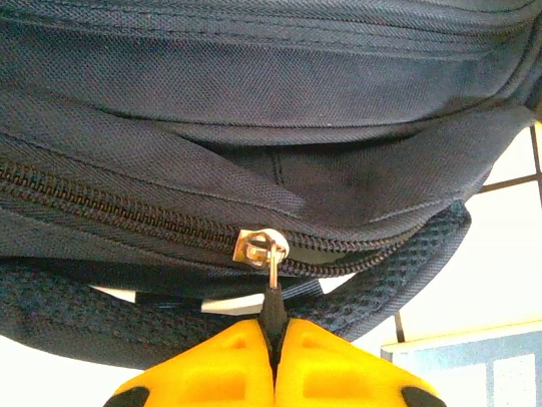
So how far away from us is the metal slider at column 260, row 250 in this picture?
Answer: 106 millimeters
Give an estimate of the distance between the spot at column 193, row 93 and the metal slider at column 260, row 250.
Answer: 47 millimeters
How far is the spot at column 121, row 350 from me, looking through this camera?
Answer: 110 millimeters
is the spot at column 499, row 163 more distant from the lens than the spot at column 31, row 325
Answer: yes
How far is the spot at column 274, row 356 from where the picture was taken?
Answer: 76 millimeters
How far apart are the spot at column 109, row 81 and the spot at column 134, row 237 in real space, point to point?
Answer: 41 millimeters
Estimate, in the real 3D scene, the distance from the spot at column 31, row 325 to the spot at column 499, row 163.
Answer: 208 millimeters
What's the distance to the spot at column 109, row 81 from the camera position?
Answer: 102 millimeters
